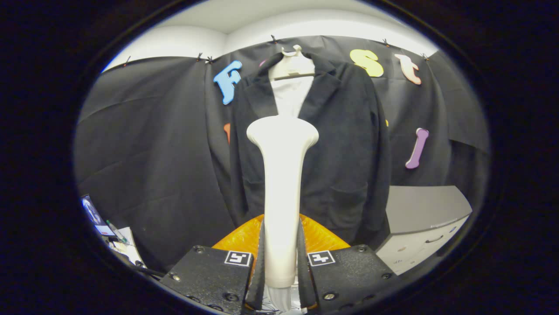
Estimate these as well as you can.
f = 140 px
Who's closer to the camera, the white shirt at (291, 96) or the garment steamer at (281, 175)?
The garment steamer sits closer.
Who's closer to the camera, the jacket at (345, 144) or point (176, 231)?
The jacket at (345, 144) sits closer.
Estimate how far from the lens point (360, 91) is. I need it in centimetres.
Approximately 25.8 cm.
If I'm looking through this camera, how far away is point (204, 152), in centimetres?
It's 88.0 cm away.
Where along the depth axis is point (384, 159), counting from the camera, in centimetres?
The depth is 28.7 cm.
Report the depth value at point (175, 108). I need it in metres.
0.636 m from the camera.
